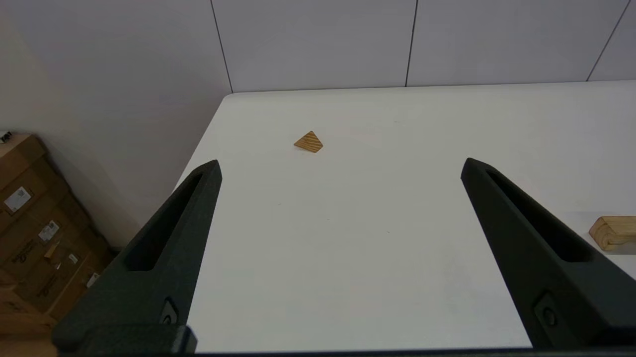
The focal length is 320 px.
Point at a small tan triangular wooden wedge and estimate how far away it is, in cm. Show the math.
Pixel: (612, 231)
Edges: (612, 216), (612, 250)
Span in pixels = 250 - 216 = 34 px
Physical span: about 4.0 cm
Distance = focal length * physical span / span in pixels = 320 * 4.0 / 34 = 37.6 cm
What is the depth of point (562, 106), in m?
0.641
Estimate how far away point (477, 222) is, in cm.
42.0
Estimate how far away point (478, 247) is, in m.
0.390
